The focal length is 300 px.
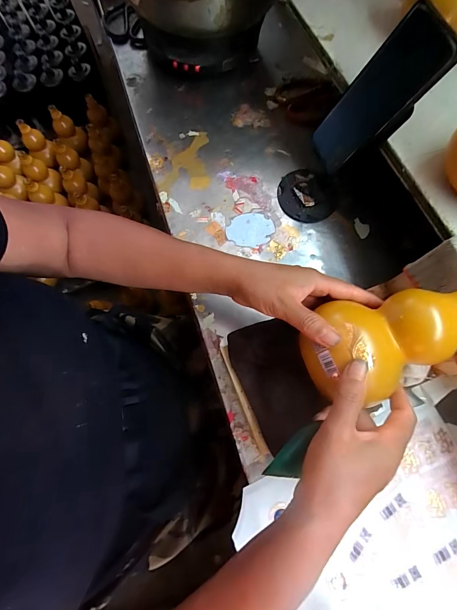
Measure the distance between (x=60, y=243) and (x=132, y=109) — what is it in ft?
1.056

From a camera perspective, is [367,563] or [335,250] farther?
[335,250]

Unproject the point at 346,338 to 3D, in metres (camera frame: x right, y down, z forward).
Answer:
(0.102, 0.028, 0.259)

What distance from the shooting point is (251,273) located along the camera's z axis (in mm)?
295

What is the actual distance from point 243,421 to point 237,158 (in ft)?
1.292

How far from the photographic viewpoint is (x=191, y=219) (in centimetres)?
44.3

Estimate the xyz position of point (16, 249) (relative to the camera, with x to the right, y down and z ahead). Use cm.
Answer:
(-19.2, -5.1, 27.1)

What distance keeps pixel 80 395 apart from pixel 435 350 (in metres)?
0.301

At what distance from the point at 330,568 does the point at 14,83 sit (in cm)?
141.2

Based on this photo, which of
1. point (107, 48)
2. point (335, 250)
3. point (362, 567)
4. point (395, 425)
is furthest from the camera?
point (107, 48)

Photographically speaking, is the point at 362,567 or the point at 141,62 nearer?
the point at 362,567

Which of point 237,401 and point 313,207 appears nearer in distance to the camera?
point 237,401

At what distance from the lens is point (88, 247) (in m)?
0.329

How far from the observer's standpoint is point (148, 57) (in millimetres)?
532

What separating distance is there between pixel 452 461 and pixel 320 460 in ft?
0.810

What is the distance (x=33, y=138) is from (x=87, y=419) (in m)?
1.066

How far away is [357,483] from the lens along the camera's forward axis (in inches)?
8.92

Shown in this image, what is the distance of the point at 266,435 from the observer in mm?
338

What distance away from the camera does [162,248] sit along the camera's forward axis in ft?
1.051

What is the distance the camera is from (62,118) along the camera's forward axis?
944mm

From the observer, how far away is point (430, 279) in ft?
1.020

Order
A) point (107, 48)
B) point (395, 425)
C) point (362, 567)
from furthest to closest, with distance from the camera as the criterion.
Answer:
point (107, 48)
point (362, 567)
point (395, 425)

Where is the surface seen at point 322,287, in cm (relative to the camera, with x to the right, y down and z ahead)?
(9.2, -1.8, 29.3)
